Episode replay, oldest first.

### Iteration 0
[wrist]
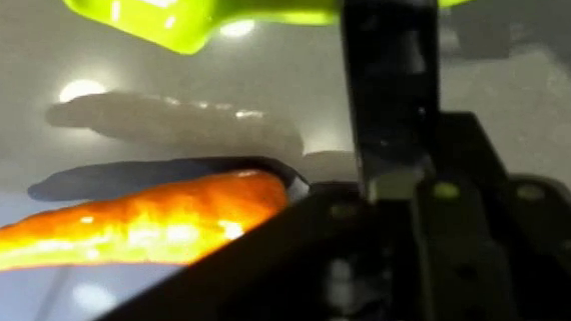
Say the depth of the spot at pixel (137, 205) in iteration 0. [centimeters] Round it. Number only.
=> 31

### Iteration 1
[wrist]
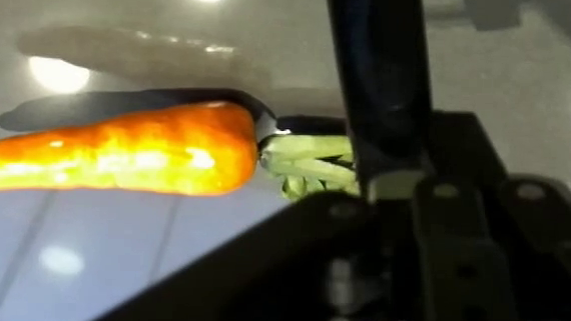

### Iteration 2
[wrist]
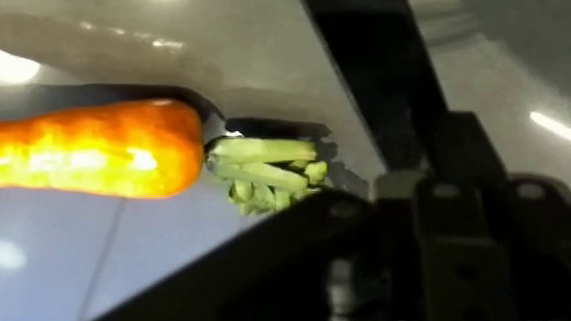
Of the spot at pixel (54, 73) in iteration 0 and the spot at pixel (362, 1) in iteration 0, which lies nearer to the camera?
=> spot at pixel (362, 1) in iteration 0

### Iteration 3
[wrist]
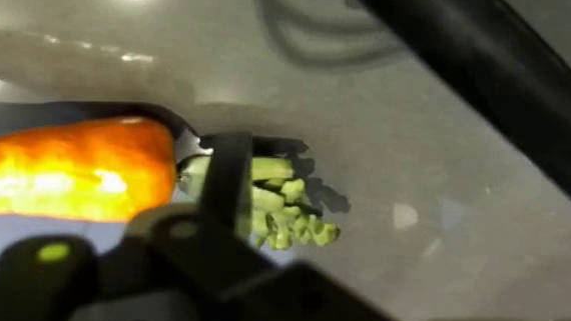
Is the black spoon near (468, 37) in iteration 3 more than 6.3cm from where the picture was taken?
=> Yes.

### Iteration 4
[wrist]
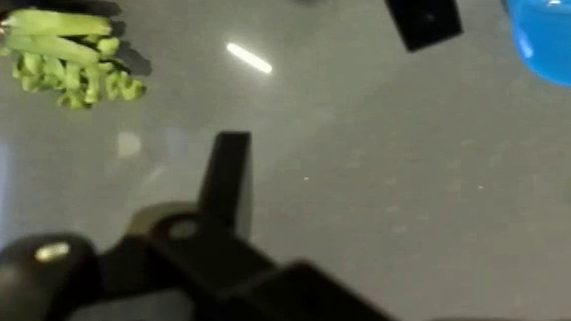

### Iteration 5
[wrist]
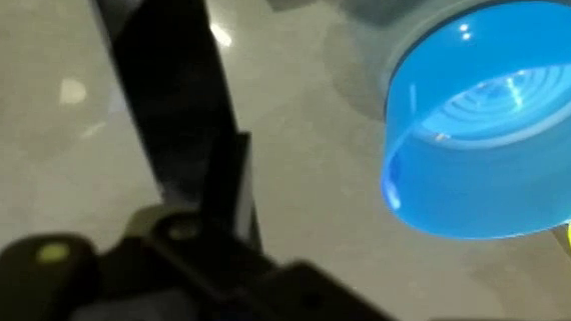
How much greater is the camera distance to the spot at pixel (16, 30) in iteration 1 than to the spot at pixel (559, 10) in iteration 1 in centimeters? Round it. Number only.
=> 4
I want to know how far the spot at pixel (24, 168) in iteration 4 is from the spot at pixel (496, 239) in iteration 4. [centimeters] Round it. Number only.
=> 34
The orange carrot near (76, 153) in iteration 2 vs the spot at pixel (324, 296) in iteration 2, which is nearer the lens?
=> spot at pixel (324, 296) in iteration 2
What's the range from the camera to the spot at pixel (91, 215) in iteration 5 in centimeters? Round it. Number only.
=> 39
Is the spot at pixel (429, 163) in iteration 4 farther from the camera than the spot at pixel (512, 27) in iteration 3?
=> Yes.
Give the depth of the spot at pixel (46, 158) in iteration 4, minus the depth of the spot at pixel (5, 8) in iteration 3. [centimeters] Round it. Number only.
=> 14
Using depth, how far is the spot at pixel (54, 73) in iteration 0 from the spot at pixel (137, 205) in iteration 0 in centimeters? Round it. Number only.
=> 7
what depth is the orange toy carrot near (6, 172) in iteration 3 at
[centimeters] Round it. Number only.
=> 27
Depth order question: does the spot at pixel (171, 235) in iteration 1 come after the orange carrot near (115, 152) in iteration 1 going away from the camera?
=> Yes.
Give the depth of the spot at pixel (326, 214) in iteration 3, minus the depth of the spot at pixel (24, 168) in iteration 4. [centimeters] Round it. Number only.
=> -7
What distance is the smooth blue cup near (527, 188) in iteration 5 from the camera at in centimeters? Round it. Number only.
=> 35
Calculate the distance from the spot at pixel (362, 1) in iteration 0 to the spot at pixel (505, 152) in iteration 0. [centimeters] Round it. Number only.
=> 19
